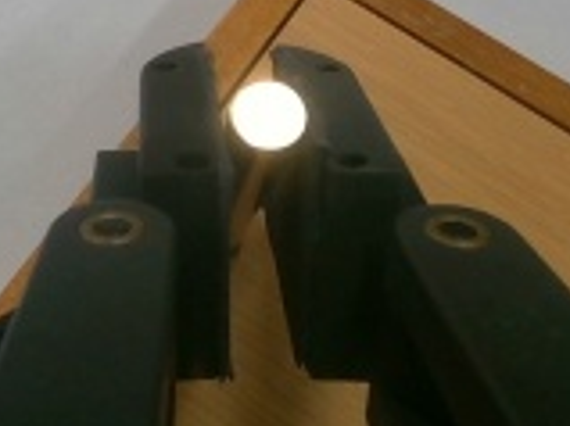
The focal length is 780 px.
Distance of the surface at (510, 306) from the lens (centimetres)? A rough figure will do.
7cm

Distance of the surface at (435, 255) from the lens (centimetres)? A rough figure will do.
7cm

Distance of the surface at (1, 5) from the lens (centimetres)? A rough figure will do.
14cm

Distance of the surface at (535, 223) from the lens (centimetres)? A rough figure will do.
14cm

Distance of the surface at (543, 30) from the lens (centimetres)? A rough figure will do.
18cm

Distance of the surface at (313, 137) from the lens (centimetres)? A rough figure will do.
9cm

